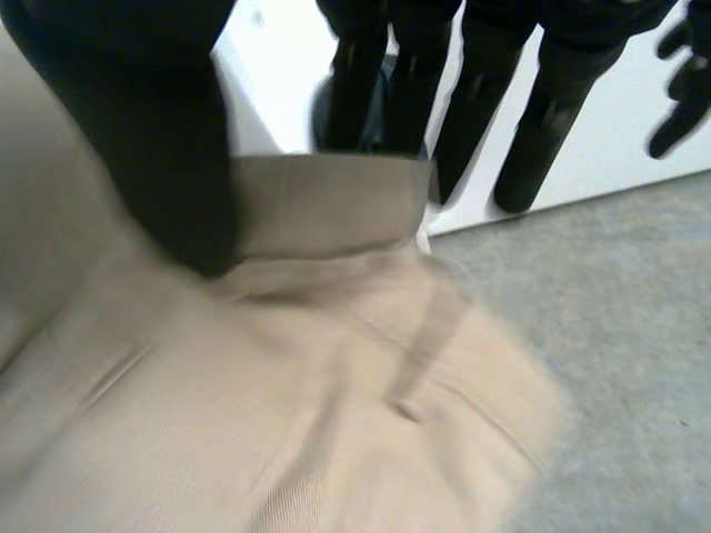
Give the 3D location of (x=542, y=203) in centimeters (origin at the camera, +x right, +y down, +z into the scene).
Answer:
(37.5, -11.6, 85.6)

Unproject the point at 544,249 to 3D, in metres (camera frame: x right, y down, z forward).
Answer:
(0.359, -0.025, 0.810)

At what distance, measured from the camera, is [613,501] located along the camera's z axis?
52.7cm

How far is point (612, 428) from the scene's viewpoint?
1.895 feet

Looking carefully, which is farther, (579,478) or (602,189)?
(602,189)

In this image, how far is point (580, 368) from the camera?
2.117 ft

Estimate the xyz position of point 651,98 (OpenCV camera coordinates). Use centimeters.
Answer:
(46.4, -25.5, 67.0)

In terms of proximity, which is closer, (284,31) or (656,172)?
(284,31)

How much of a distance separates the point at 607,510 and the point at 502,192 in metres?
0.57

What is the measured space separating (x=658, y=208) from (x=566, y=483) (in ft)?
1.66

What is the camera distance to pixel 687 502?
1.639ft

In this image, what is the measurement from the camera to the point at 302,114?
43.1 cm

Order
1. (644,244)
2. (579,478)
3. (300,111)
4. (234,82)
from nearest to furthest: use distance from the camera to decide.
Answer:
(234,82), (300,111), (579,478), (644,244)

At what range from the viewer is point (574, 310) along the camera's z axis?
0.71m

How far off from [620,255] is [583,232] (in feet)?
0.27

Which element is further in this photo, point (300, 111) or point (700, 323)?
point (700, 323)

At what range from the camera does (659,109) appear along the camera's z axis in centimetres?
68.4

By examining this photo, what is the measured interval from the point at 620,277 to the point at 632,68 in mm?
320

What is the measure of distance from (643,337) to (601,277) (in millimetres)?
124

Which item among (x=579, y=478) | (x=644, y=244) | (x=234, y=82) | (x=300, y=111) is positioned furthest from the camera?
(x=644, y=244)

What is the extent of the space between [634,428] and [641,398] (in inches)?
1.74

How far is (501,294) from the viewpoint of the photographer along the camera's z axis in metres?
0.79

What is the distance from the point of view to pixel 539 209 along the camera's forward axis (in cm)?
86.9
